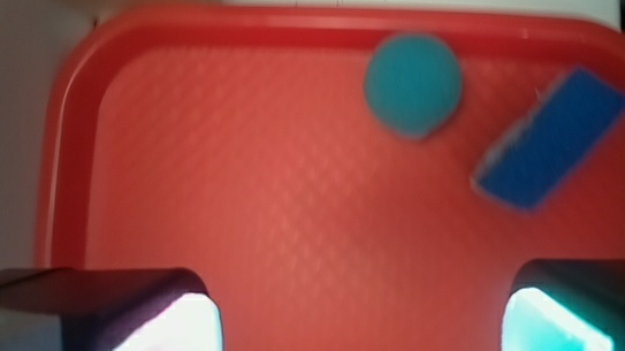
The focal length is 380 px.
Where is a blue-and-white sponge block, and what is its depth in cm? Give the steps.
Pixel: (554, 138)
Opposite edges: (495, 197), (605, 83)
Span in pixels = sqrt((605 - 495)**2 + (197 - 83)**2) = 158 px
Physical span ~ 7.1 cm
Distance from the camera = focal length * physical span / span in pixels = 380 * 7.1 / 158 = 17.1 cm
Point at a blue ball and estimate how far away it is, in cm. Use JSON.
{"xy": [413, 85], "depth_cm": 15.2}
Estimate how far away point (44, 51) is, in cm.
19.3
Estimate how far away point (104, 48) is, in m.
0.189
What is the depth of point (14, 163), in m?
0.189
